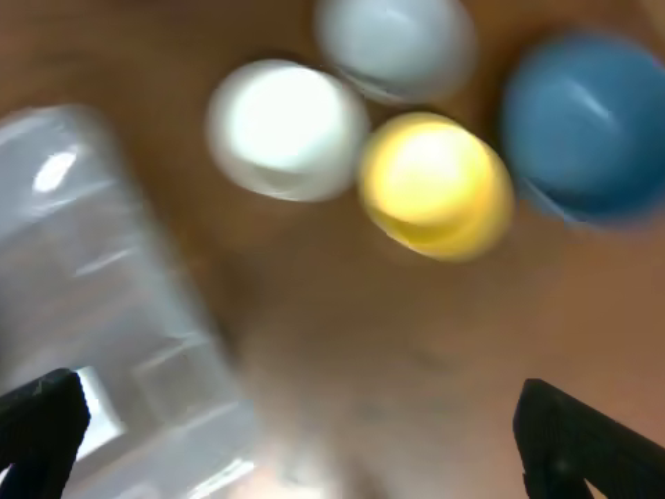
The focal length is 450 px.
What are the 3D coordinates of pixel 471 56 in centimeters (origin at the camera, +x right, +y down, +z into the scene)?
(13.9, -19.4, 46.3)

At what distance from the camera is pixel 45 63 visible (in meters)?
0.405

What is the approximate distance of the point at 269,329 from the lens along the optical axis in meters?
0.422

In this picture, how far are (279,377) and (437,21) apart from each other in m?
0.381

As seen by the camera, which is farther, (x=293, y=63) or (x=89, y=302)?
(x=293, y=63)

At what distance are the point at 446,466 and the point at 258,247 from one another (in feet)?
0.909

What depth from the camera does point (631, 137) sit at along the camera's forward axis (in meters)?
0.460

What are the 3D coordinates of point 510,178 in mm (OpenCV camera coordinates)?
(176, -71, 462)

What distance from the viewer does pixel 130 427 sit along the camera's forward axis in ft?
1.309

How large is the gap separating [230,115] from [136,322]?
215 mm

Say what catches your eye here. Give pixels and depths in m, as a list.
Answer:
- blue bowl (595, 125): 0.468 m
- pale bowl (394, 40): 0.450 m

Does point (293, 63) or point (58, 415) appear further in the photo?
point (293, 63)

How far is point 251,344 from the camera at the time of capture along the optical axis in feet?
1.375

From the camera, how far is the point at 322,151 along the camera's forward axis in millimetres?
436

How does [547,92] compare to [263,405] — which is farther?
[547,92]

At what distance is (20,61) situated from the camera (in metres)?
0.401

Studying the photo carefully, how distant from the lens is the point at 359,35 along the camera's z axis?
1.460 ft

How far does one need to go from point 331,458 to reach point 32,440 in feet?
1.280
